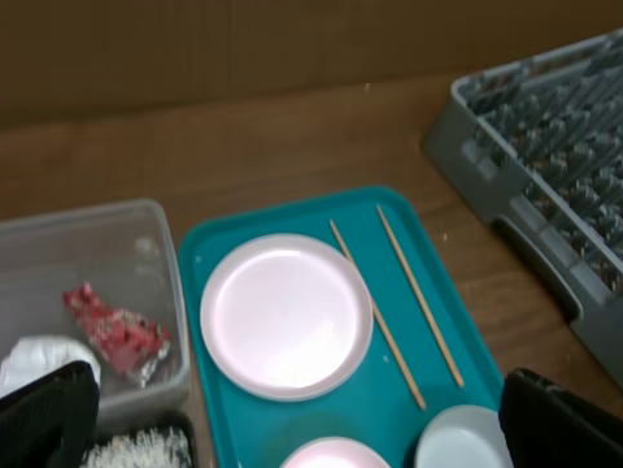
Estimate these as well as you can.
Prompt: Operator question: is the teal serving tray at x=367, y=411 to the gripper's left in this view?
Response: No

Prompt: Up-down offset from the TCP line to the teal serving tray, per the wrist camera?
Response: Down 0.28 m

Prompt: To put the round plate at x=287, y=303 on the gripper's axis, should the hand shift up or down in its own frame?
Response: Down

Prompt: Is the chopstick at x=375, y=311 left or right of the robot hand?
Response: Right

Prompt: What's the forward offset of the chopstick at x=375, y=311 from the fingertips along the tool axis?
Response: 0.33 m

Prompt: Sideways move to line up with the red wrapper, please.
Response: Left 0.16 m

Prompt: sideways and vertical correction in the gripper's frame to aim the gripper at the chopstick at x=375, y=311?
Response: Right 0.09 m; down 0.22 m

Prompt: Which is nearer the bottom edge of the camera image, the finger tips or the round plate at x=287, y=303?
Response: The finger tips

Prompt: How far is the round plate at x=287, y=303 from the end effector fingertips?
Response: 0.39 m

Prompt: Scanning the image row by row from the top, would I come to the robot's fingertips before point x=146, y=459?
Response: Yes

